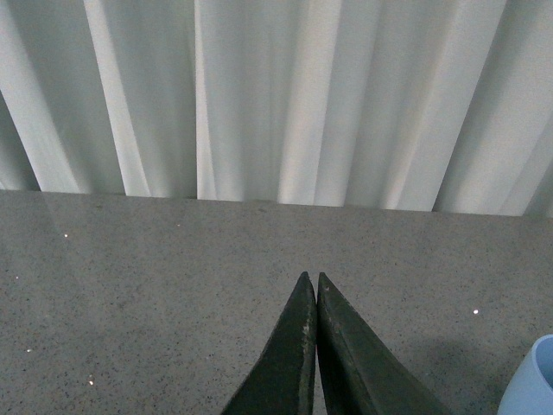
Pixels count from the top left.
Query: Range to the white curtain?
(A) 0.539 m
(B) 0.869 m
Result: (A) 0.539 m
